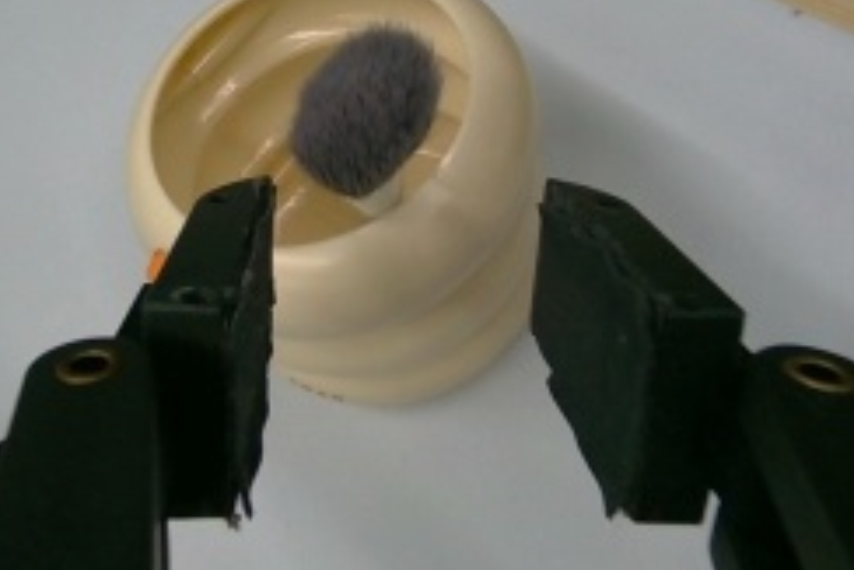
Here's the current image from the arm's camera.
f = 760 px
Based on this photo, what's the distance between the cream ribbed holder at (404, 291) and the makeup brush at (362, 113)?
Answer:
6.1 cm
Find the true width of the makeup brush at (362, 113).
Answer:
2.7 cm
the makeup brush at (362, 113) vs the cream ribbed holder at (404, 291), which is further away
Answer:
the cream ribbed holder
